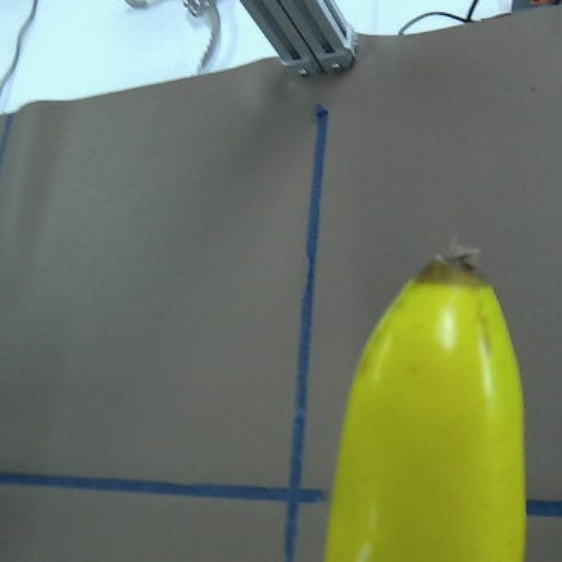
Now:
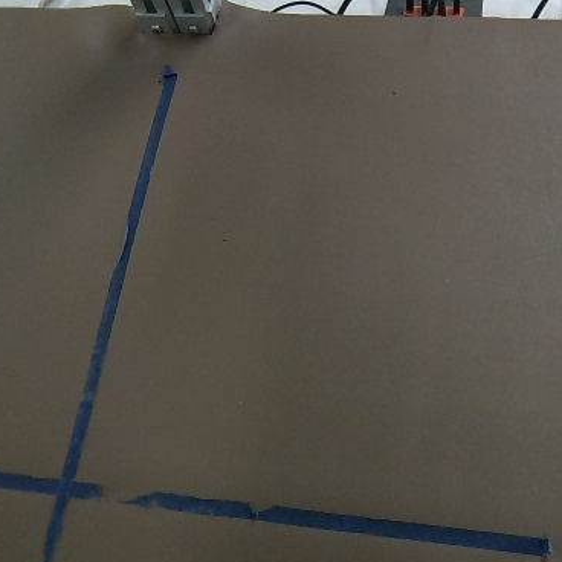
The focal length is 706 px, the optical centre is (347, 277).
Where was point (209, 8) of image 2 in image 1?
[347, 44]
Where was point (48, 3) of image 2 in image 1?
[204, 65]
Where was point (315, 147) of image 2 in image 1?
[465, 156]
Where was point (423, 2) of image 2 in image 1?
out of view
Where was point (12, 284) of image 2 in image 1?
[221, 323]
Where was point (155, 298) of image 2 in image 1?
[341, 319]
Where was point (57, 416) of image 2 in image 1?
[276, 433]
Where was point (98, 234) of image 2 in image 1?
[284, 269]
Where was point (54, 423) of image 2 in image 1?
[275, 439]
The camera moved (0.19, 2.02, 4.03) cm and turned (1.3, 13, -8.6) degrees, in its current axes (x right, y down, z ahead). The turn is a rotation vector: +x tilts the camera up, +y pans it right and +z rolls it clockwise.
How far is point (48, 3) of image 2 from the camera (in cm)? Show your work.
Match in image 1: (204, 65)
Lens distortion: small
Without the rotation = (204, 65) rotated by (-1.3, -13, 8.6) degrees = (64, 35)
Parallax in y = 35 − 3 = 32 px
Pixels from centre = 35 − 277 = -242 px
Depth = (focal length × move down − pixels from centre × move ahead) / parallax = (706 × 2.02 − (-242) × 4.03) / 32 = (1426.12 − (-975.26)) / 32 = 2401.38 / 32 = 75.0 cm
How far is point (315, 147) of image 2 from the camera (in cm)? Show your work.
Match in image 1: (465, 156)
Lens distortion: small
Without the rotation = (465, 156) rotated by (-1.3, -13, 8.6) degrees = (319, 181)
Parallax in y = 181 − 147 = 34 px
Pixels from centre = 181 − 277 = -96 px
Depth = (focal length × move down − pixels from centre × move ahead) / parallax = (706 × 2.02 − (-96) × 4.03) / 34 = (1426.12 − (-386.88)) / 34 = 1813 / 34 = 53.3 cm
